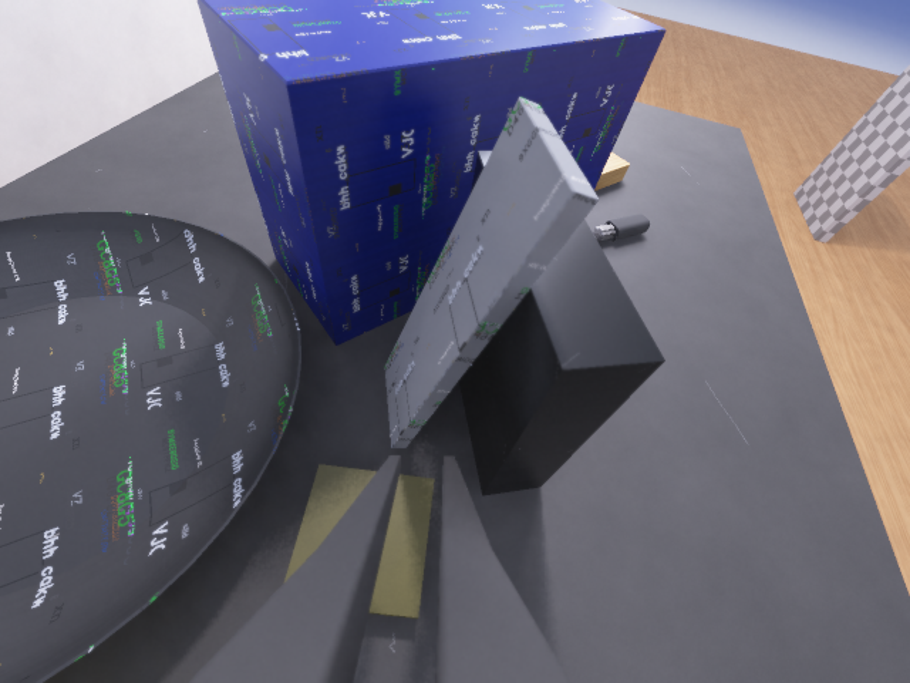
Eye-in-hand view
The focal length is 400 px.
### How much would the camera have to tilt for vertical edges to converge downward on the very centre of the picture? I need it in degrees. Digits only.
37

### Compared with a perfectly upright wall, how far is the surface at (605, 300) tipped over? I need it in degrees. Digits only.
90

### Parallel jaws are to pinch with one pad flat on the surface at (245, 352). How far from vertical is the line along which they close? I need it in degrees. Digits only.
26

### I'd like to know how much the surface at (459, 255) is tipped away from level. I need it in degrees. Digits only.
74

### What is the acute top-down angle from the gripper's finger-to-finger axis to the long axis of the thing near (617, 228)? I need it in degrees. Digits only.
26

